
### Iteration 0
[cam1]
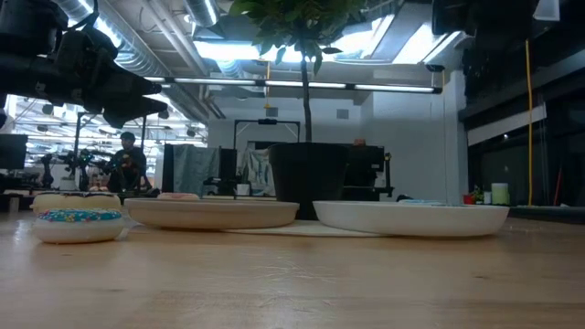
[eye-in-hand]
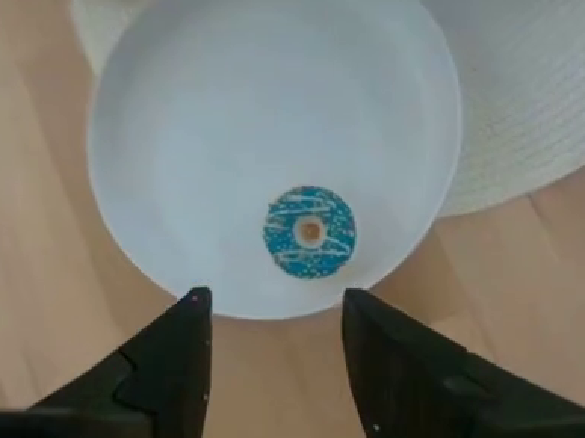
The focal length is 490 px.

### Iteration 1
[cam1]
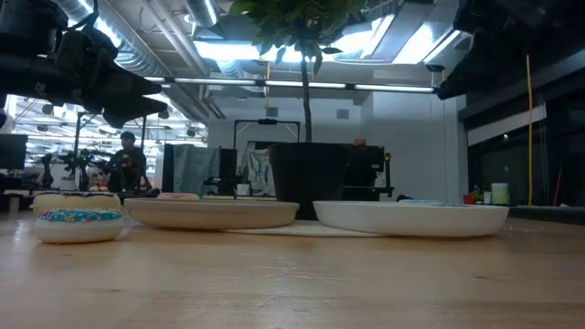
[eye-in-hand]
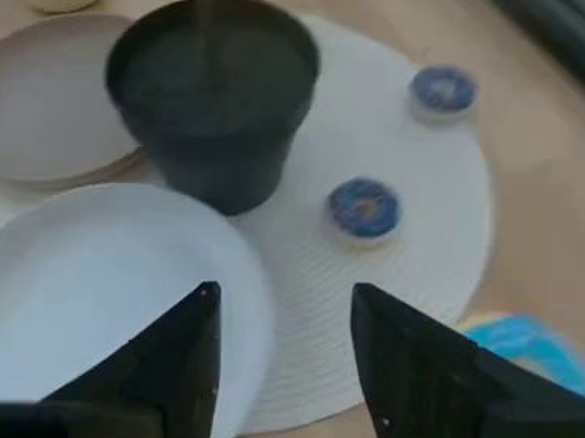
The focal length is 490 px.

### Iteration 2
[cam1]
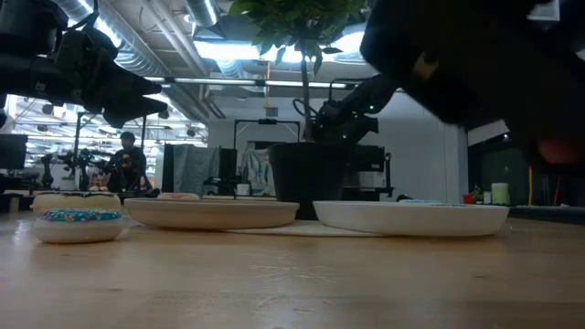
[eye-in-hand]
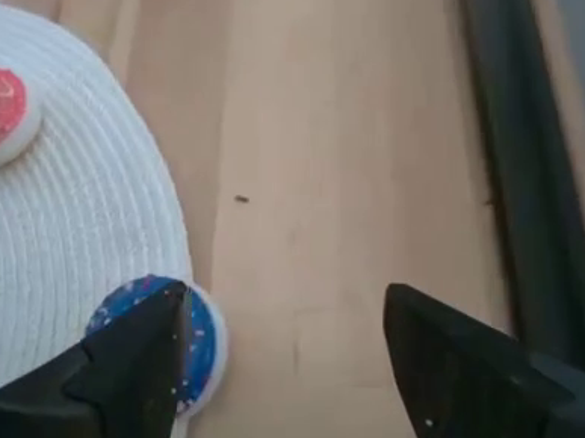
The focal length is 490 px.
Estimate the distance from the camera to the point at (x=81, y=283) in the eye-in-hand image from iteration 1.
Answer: approximately 29.6 cm
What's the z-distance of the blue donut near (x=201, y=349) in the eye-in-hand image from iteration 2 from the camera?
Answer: approximately 14.7 cm
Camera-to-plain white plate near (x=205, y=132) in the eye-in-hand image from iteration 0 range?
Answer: approximately 28.0 cm
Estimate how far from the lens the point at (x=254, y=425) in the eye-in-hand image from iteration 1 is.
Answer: approximately 25.9 cm
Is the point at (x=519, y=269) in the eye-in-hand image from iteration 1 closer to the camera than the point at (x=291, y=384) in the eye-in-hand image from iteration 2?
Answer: no
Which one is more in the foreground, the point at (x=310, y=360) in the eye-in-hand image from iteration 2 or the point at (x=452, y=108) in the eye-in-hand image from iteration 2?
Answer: the point at (x=310, y=360) in the eye-in-hand image from iteration 2
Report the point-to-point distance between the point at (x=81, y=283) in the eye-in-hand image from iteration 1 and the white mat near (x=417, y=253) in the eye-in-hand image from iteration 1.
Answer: approximately 21.7 cm
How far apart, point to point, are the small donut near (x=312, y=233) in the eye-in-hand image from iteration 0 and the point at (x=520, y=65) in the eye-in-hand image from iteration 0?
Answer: approximately 13.4 cm
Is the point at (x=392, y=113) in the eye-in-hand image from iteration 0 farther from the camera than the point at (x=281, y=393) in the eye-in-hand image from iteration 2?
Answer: yes
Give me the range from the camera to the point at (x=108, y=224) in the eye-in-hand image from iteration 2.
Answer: approximately 18.8 cm
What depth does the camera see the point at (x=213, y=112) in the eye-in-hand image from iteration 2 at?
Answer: approximately 21.2 cm
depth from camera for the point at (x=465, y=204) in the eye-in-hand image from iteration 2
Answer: approximately 18.6 cm
